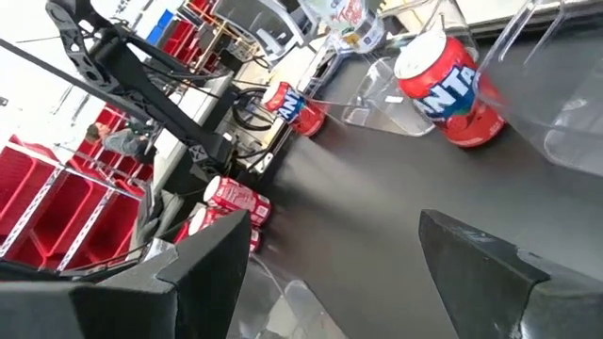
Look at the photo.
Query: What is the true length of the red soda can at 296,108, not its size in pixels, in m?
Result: 0.128 meters
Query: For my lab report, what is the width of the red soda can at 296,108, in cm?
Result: 5.7 centimeters
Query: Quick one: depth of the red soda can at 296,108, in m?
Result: 0.594 meters
